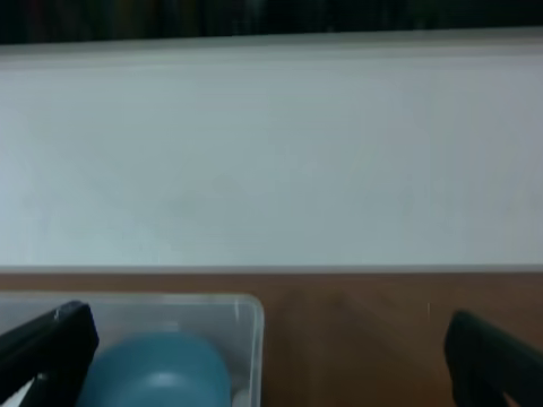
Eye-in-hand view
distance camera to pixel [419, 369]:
490 mm
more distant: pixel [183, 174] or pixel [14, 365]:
Pixel [183, 174]
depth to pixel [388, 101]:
507 mm
